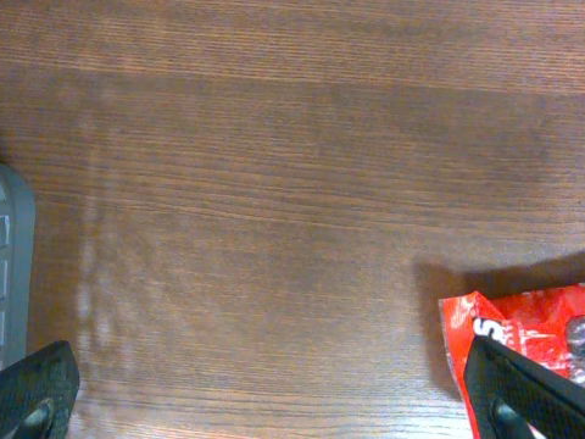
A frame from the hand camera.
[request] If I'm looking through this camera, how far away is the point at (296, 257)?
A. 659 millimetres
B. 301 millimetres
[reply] B
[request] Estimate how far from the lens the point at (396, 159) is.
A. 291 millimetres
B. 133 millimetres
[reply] A
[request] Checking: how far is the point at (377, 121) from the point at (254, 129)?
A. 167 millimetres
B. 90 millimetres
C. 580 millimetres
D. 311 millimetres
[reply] B
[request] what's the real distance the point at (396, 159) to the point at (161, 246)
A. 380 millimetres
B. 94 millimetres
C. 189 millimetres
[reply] C
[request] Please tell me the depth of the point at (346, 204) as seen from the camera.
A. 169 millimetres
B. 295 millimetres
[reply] B
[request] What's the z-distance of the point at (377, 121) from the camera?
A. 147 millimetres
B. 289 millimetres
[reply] B
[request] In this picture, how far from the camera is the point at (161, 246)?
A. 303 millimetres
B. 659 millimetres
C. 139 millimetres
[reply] A
